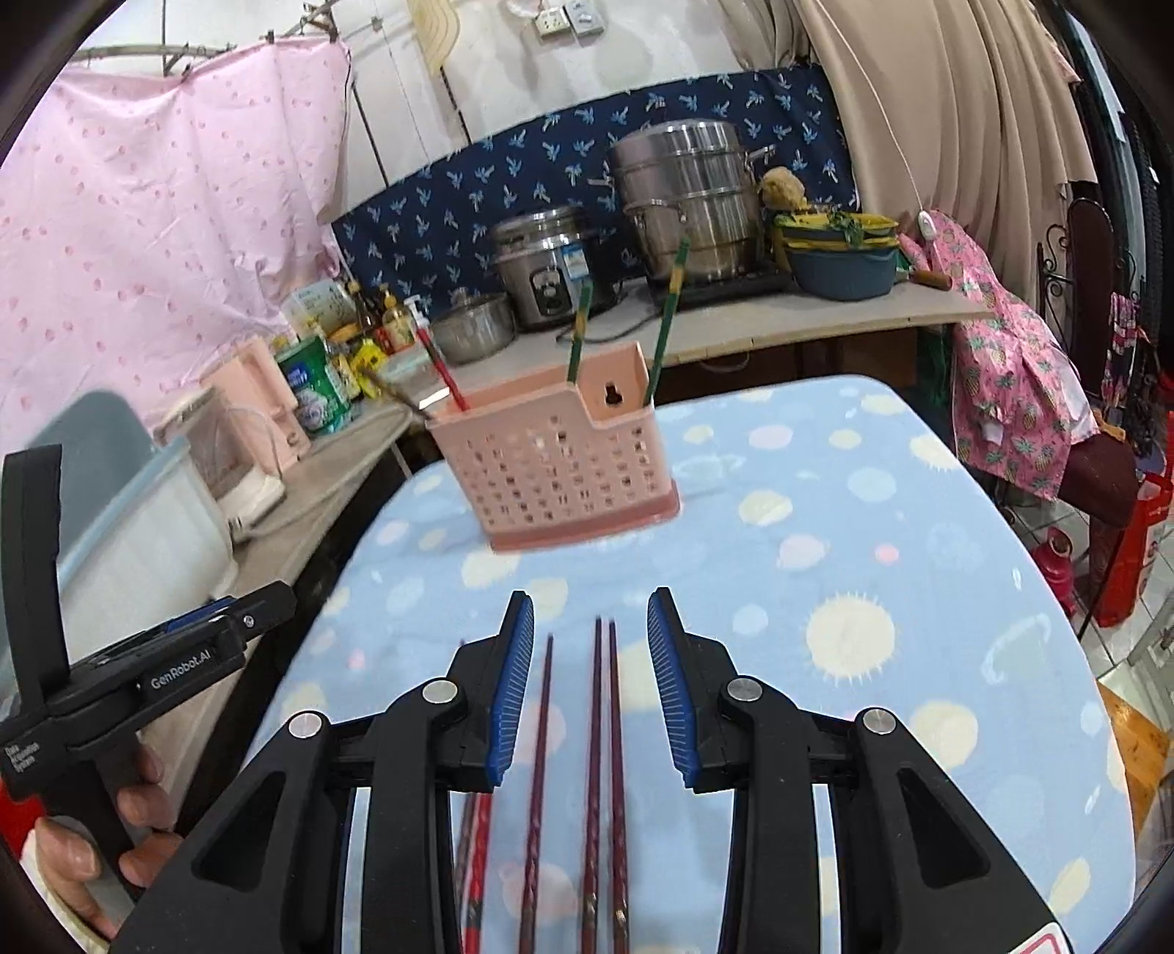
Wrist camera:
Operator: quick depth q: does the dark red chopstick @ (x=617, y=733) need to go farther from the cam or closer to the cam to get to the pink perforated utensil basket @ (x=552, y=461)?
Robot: farther
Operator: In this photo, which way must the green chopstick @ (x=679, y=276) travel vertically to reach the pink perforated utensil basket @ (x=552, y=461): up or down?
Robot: down
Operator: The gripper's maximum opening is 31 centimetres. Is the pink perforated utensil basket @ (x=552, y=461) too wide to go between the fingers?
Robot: no
